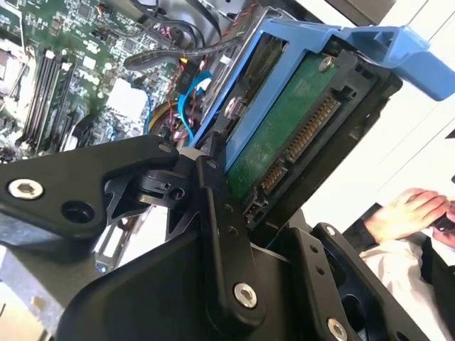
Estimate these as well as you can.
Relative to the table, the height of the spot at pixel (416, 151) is 0.0 cm.
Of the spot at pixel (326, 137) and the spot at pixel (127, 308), the spot at pixel (127, 308) is higher.
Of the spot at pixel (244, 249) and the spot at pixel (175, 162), the spot at pixel (244, 249) is higher.
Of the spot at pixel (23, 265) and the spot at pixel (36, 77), the spot at pixel (23, 265) is higher.
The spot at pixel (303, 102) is 28.0 cm above the table.
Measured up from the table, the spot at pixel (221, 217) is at 31.1 cm.
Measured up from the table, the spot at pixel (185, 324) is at 34.3 cm.
